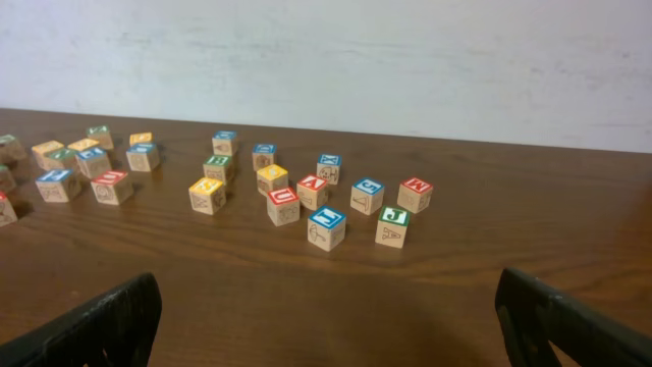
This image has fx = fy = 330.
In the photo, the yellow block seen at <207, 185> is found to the left of the gripper.
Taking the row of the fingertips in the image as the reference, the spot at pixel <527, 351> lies below it.
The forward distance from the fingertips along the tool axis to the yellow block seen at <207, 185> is 28.2 centimetres.
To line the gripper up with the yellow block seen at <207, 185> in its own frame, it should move 13.8 centimetres left and 9.5 centimetres down.
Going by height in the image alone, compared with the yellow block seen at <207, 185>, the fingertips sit lower.
